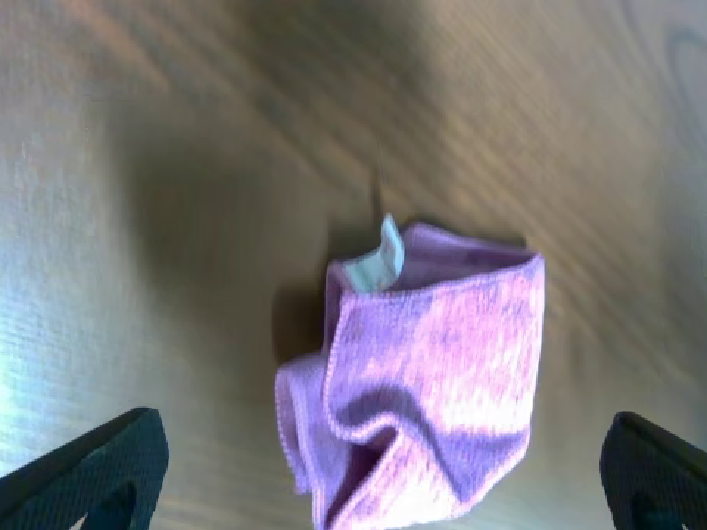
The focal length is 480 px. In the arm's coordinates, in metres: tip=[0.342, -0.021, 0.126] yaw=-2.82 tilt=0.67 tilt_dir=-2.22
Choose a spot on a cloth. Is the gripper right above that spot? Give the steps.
Cloth: pixel (407, 455)
Going straight down, the gripper lands at: (205, 315)
Gap right in the picture ≈ 0.064 m
Gap up in the picture ≈ -0.054 m
Picture right, in the arm's axes = (cos(yaw), sin(yaw)) = (cos(-2.82), sin(-2.82)) = (-0.949, -0.316)
Picture up, in the arm's axes = (-sin(yaw), cos(yaw)) = (0.316, -0.949)
Move = gap right × picture right + gap up × picture up = 0.064 × (-0.949, -0.316) + (-0.054) × (0.316, -0.949) = (-0.078, 0.031) m
Target = tip + move = (0.342, -0.021) + (-0.078, 0.031) = (0.264, 0.010) m
Length of the move = √((-0.078)² + 0.031²) = 0.084 m
Lined up (within 0.02 m)? 0.084 ≥ 0.02, so no
